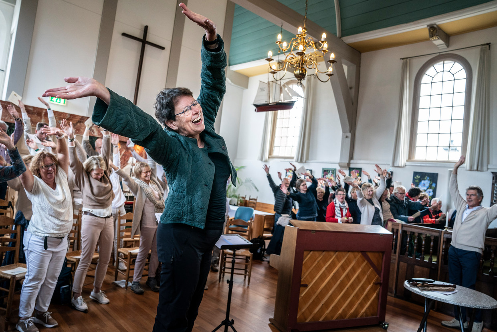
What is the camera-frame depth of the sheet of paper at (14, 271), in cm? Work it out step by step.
Opposite edges: (2, 271), (27, 269)
Real size across the line of sight: about 21.6 cm
Apparent size = sqrt((27 - 2)^2 + (271 - 269)^2) = 25 px
Focal length: about 350 px
Depth = focal length * real size / apparent size = 350 * 21.6 / 25 = 302.4 cm
